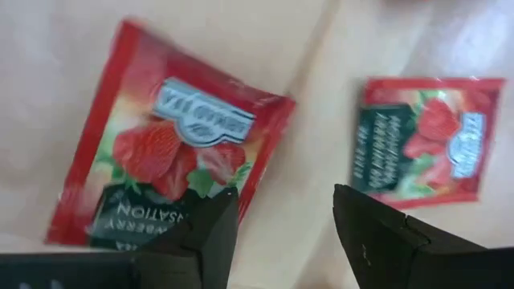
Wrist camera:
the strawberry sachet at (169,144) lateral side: left
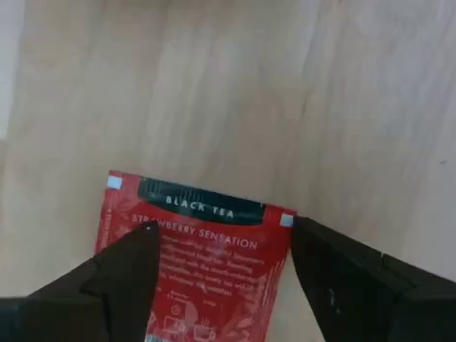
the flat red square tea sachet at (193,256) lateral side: left
